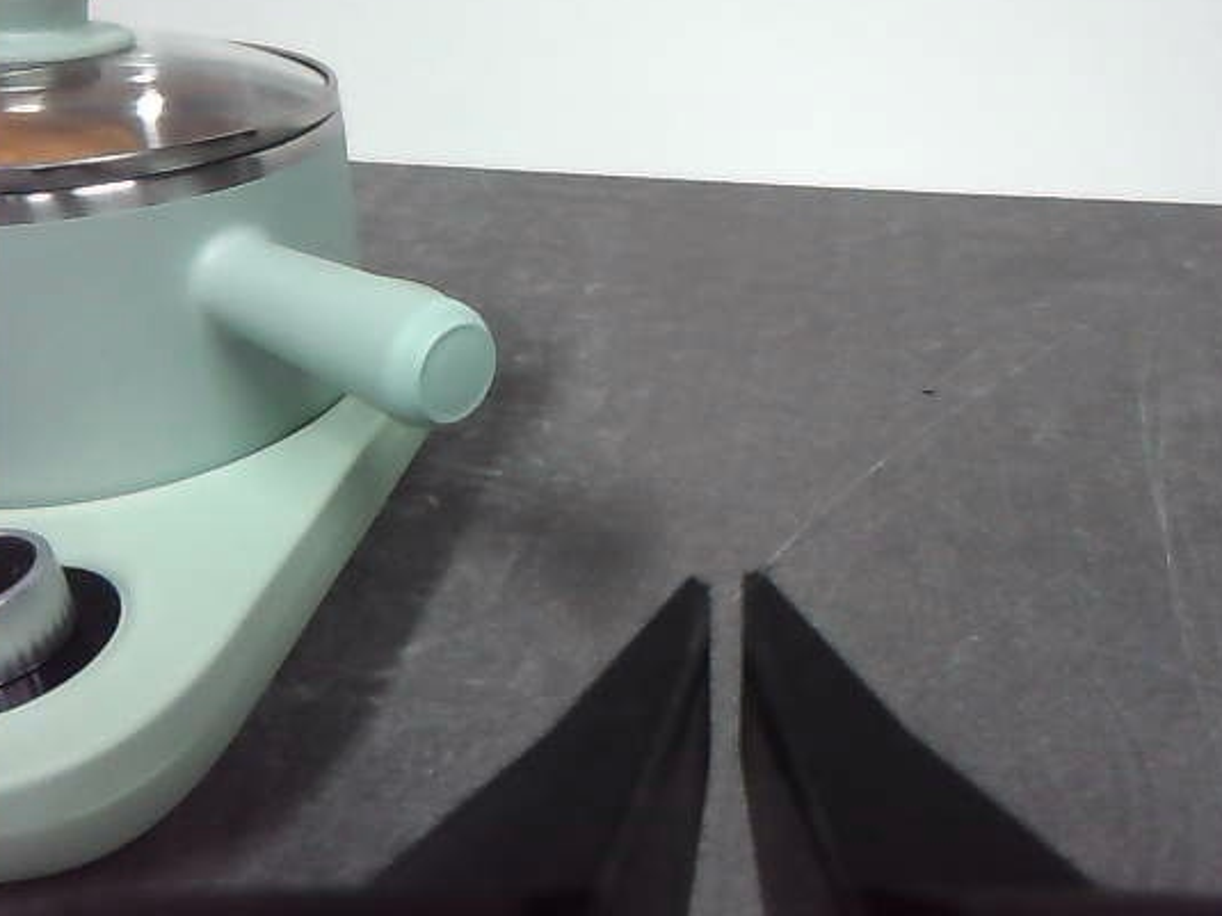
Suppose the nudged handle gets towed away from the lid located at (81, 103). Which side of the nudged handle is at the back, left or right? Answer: Left.
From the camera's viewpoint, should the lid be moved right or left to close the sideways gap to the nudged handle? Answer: Right.
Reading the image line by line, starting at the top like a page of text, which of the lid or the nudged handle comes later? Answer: The nudged handle.
